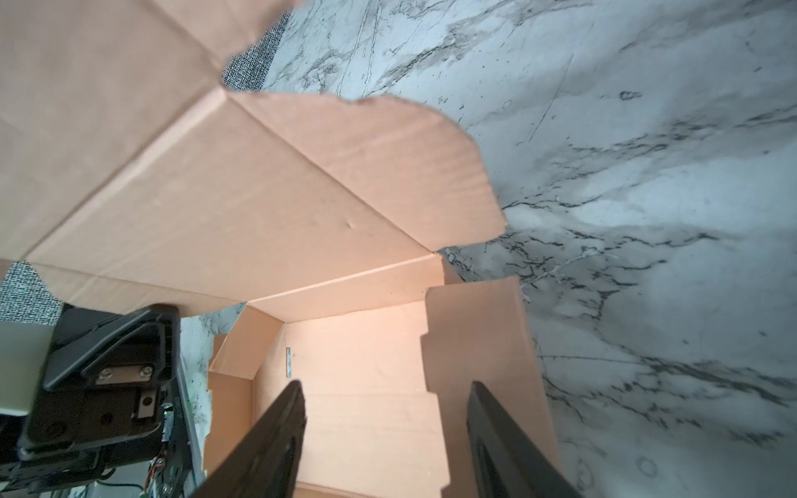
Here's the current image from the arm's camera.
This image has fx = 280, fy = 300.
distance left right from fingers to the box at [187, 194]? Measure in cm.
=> left by 5.4 cm
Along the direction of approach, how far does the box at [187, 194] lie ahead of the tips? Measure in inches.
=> about 0.3 in
